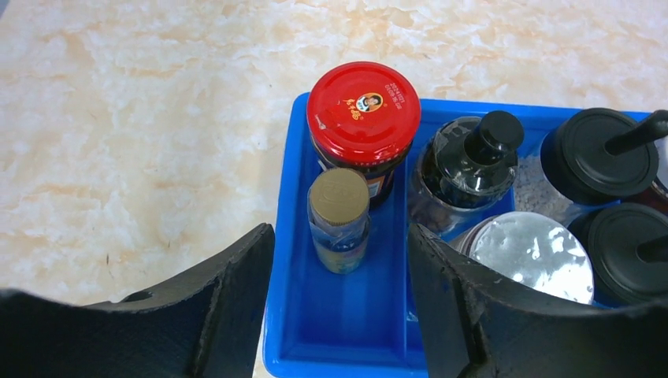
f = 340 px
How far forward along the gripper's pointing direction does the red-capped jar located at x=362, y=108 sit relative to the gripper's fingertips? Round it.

8 centimetres

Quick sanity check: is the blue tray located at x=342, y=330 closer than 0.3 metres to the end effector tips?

yes

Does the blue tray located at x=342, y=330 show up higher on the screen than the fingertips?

no

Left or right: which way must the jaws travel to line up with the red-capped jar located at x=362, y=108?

right

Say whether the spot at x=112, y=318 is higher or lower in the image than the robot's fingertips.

lower

